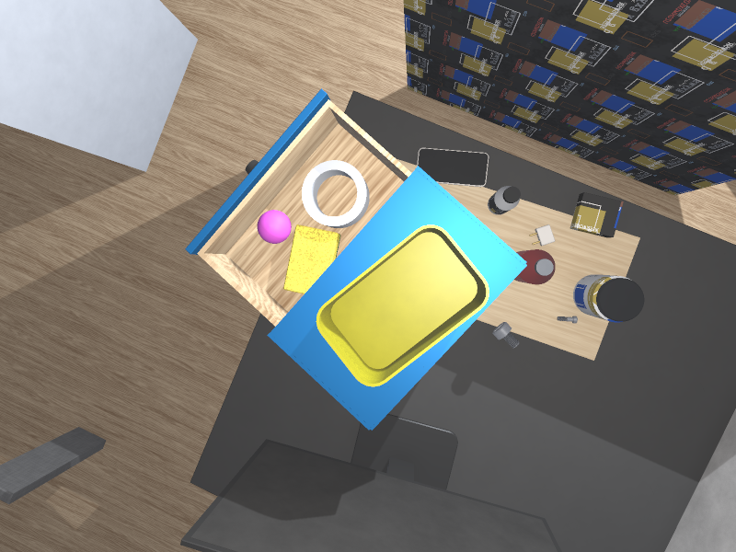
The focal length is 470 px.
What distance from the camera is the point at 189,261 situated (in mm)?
1880

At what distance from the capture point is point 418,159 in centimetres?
102.7

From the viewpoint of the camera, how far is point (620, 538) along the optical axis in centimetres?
101.5

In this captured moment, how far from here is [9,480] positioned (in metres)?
1.530

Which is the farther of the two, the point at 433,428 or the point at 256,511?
the point at 433,428

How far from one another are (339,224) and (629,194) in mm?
1386

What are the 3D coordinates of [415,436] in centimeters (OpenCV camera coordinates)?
(10.5, 35.6, 104.4)

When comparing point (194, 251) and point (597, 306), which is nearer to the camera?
point (194, 251)

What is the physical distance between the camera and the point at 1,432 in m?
1.985

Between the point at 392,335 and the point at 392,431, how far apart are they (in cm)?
44.4

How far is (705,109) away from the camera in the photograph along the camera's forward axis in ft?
3.573

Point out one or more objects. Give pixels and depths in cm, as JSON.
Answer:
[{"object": "sponge", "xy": [309, 257], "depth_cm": 78.4}, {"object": "bottle", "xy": [504, 200], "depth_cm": 88.7}, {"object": "phone", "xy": [454, 166], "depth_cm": 102.0}, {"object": "ball", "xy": [274, 226], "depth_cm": 76.6}]

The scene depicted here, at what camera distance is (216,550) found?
0.613 meters

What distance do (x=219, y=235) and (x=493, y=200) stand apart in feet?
1.753

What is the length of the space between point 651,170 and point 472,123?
24.57 inches

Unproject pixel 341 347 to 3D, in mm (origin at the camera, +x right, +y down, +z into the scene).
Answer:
(-36, 97, 641)

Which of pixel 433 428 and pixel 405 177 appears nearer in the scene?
pixel 405 177

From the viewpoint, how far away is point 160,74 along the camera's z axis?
172.8 cm
